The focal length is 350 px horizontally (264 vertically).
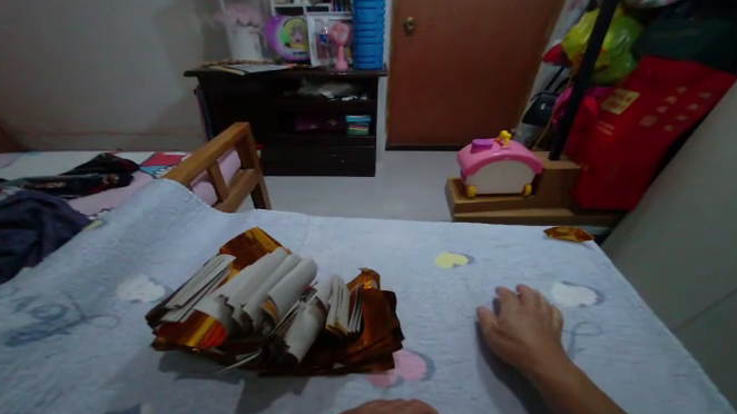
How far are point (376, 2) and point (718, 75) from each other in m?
1.224

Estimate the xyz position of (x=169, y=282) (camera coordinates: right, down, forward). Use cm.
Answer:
(-31.1, 15.8, 51.8)

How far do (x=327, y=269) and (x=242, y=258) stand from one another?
130 millimetres

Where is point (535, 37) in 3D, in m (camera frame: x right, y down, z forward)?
(0.935, -1.249, 2.108)

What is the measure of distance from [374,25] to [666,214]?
140.8cm

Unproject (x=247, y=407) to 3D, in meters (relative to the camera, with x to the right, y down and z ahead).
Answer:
(-0.122, 0.269, 0.319)

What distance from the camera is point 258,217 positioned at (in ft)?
2.219

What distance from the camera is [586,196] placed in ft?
3.496

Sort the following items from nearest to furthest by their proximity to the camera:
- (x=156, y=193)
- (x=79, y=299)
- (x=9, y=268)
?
(x=79, y=299), (x=9, y=268), (x=156, y=193)

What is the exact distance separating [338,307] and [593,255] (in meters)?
0.466

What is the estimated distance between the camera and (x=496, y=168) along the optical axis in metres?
1.100

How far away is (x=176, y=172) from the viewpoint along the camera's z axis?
2.399 feet

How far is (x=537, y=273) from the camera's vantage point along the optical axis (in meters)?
0.522

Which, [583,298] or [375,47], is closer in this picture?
[583,298]

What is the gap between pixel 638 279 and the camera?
98.1cm

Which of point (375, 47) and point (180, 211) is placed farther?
point (375, 47)

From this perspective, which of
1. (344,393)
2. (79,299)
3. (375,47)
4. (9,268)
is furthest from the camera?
(375,47)

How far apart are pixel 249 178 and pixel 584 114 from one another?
39.31 inches

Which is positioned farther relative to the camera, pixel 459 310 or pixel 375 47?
pixel 375 47

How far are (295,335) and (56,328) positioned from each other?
0.948 feet

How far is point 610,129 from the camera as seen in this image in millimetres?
990

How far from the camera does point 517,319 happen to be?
1.213 ft

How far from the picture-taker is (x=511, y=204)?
3.803 feet
